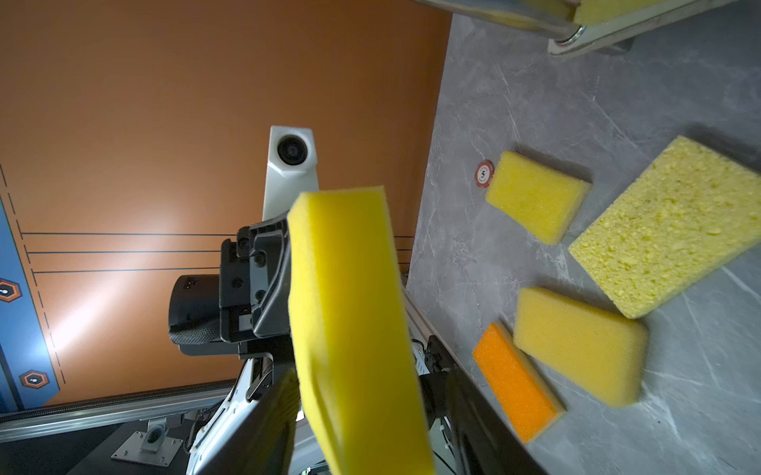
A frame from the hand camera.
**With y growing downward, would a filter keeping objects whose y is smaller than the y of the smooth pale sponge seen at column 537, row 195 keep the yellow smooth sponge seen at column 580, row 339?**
no

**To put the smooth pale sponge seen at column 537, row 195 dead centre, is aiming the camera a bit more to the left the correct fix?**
no

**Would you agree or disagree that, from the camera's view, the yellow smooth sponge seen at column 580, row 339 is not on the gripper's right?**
disagree

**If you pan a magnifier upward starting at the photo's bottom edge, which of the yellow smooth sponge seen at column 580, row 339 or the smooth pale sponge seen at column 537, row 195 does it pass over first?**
the yellow smooth sponge

